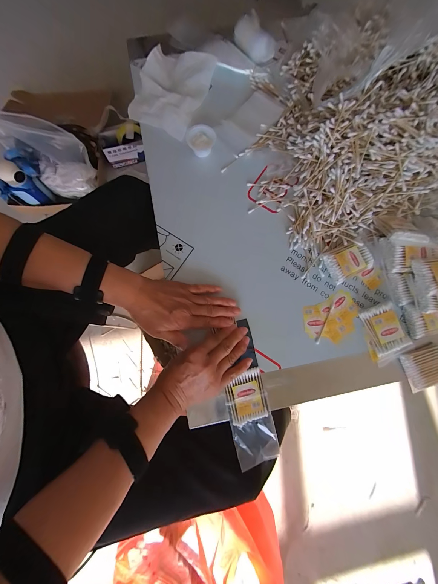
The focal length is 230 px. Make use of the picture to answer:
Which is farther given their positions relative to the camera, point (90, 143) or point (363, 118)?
point (90, 143)

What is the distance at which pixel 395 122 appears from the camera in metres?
0.35

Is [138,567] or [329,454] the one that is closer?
[138,567]

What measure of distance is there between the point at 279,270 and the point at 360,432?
2.376 feet

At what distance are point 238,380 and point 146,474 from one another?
0.604ft

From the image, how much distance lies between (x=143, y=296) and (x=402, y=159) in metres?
0.45

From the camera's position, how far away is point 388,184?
38.7 cm

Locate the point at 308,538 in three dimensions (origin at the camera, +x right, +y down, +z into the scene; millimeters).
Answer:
(284, 781, 730)

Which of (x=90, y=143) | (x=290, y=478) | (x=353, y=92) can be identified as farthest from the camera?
(x=90, y=143)

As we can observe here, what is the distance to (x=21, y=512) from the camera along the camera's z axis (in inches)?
8.35

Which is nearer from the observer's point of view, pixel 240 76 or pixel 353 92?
pixel 353 92

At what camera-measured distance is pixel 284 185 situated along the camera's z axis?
16.64 inches

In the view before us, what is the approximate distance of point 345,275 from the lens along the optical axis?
383 millimetres

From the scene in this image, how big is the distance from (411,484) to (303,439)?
0.34 m

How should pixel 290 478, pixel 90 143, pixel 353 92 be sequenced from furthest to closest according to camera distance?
pixel 90 143 > pixel 290 478 > pixel 353 92

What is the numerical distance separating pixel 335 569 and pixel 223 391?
2.721 feet

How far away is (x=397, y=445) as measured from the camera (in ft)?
2.43

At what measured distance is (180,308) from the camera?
1.163ft

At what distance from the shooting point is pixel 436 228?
370 millimetres

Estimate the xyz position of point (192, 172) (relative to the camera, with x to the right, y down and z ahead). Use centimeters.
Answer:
(-5.2, -23.1, 44.6)

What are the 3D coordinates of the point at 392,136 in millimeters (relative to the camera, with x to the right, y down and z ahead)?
(273, -244, 363)

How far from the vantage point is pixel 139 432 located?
277 millimetres

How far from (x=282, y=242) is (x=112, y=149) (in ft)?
2.66
